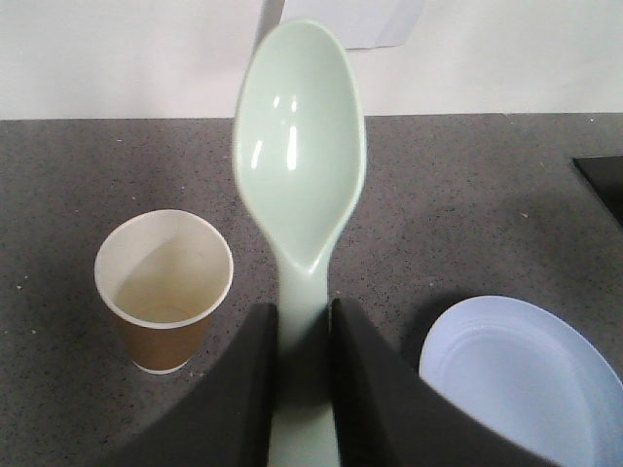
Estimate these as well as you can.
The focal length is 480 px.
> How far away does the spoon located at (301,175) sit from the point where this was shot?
Approximately 13.1 centimetres.
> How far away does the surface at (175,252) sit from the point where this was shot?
Approximately 36.9 centimetres.
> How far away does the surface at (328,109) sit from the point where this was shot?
Approximately 13.8 centimetres.
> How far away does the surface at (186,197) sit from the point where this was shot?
Approximately 51.4 centimetres.
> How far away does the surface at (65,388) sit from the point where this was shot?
Approximately 37.6 centimetres.
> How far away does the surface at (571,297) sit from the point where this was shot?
Approximately 56.3 centimetres.
